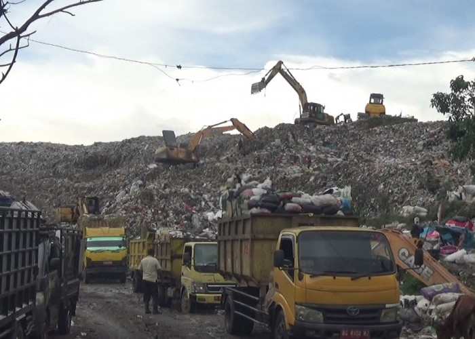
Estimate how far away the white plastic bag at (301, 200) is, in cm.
1208.2
